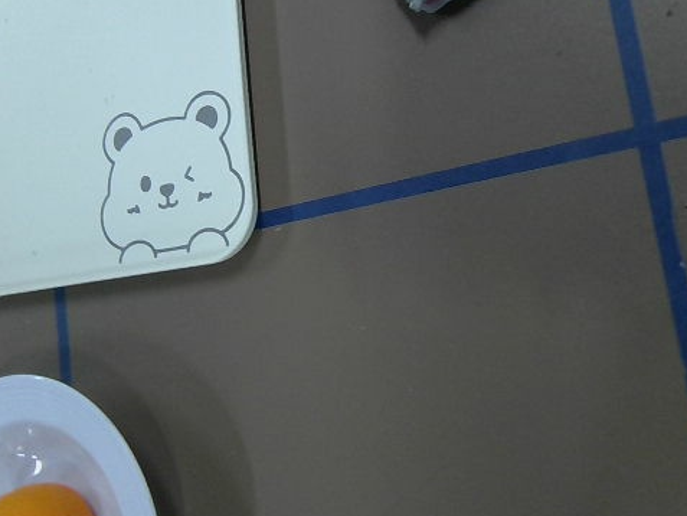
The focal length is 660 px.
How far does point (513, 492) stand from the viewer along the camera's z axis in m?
0.324

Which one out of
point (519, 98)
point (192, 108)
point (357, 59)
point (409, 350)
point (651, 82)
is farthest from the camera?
point (192, 108)

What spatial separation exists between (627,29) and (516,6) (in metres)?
0.058

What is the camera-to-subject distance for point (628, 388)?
0.302 meters

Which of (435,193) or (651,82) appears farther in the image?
(435,193)

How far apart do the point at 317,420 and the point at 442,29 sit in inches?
8.93

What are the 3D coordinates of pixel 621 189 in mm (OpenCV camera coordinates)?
(132, -32, 307)

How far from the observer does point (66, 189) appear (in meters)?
0.465

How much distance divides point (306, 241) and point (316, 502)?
0.480ft

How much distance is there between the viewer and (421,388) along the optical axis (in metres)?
0.349

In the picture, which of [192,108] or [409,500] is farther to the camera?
[192,108]

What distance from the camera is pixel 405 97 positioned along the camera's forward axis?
1.187 ft

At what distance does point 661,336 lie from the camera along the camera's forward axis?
295mm

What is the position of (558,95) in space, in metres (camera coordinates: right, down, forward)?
(0.107, -0.081, 0.322)

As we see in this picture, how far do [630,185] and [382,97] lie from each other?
5.56 inches

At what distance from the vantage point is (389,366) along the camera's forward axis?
1.177 ft

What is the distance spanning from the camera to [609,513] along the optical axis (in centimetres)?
30.3

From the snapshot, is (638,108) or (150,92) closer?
(638,108)

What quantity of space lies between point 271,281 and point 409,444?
124mm

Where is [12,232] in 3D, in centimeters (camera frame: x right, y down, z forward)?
(-23.7, -1.8, 48.9)

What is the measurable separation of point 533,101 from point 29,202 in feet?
1.165

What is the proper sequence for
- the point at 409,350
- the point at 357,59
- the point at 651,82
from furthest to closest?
the point at 357,59 → the point at 409,350 → the point at 651,82

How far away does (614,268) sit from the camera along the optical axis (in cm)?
30.7
